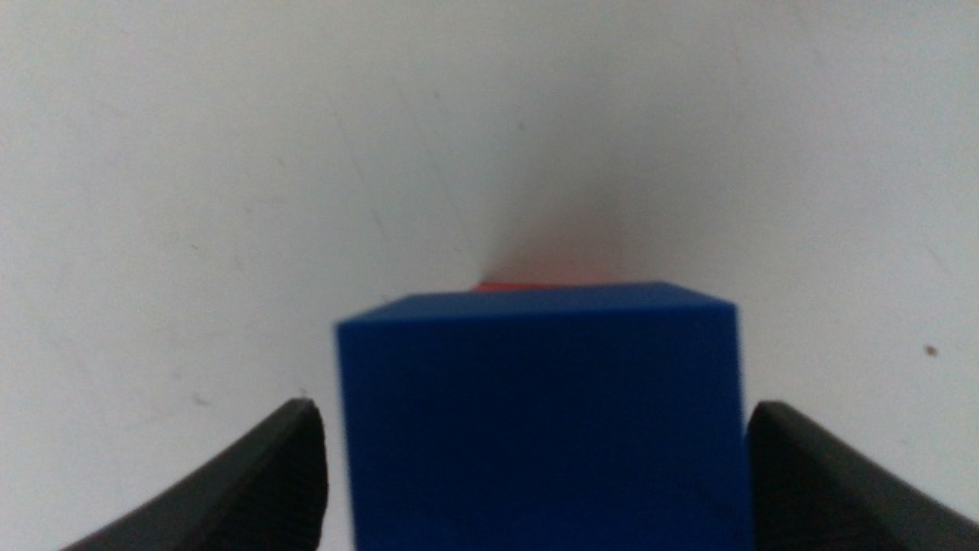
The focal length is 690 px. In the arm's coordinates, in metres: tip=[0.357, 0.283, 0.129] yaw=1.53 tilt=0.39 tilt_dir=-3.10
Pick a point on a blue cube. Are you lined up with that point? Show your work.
Blue cube: pixel (545, 414)
Where the gripper would land: (522, 465)
Offset right in the image ≈ 0.004 m
Offset up in the image ≈ 0.009 m
Image right, in the arm's axes = (cos(yaw), sin(yaw)) = (cos(1.53), sin(1.53)) = (0.041, 0.999)
Image up, in the arm's axes = (-sin(yaw), cos(yaw)) = (-0.999, 0.041)
Move = offset right · image right + offset up · image up = 0.004 · (0.041, 0.999) + 0.009 · (-0.999, 0.041) = (-0.009, 0.004) m
Target = tip + move = (0.357, 0.283) + (-0.009, 0.004) = (0.348, 0.287) m
Distance to move = √((-0.009)² + 0.004²) = 0.010 m
Lined up (within 0.02 m)? 0.010 < 0.02, so yes
